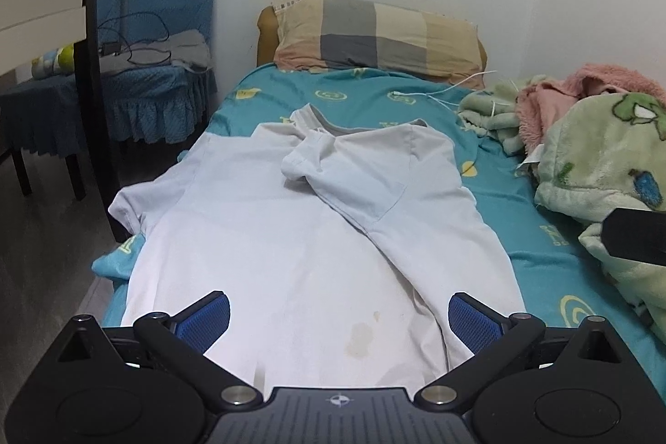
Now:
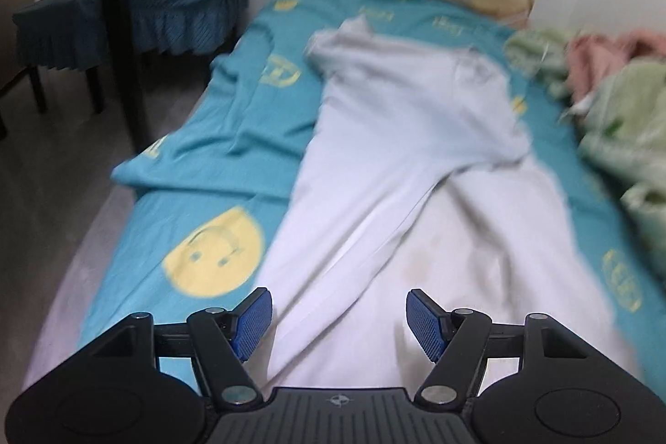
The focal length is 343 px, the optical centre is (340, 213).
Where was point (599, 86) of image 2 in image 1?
[549, 132]
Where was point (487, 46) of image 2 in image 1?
[440, 112]
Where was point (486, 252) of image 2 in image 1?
[426, 317]
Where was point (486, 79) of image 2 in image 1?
[433, 148]
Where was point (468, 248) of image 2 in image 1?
[409, 316]
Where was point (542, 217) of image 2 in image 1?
[486, 277]
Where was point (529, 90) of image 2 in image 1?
[481, 151]
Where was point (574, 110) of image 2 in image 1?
[528, 160]
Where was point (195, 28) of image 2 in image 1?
[166, 117]
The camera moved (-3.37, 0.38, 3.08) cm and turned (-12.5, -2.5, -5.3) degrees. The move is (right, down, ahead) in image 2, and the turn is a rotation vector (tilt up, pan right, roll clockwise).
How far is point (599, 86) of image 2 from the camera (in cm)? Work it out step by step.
In image 1: (549, 132)
Lens distortion: too large to triangulate
Estimated depth ≈ 41.9 cm
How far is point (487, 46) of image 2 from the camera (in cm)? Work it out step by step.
In image 1: (440, 112)
Lens distortion: too large to triangulate
Estimated depth ≈ 65.3 cm
